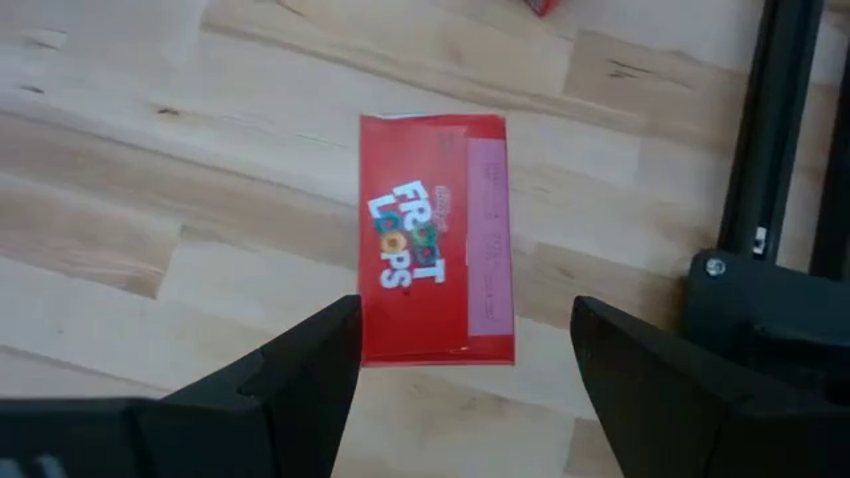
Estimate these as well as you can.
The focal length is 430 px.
**Distance between end-effector fingertips and the red box @ column 434, row 231? I need it in inches. Reply in plain English.**
Straight-line range from the fingertips to the red box @ column 434, row 231: 1.0 inches.

**sideways offset the pink label vs gripper
I need it in inches. Use a full sentence.**
Seen from the wrist camera, the pink label is offset from the fingertips by 0.2 inches right.

**What is the projected distance from the fingertips to the pink label along the approach direction? I need it in inches. Use a full sentence.**
Only counting the approach direction, the pink label is forward of the fingertip plane by 0.6 inches.

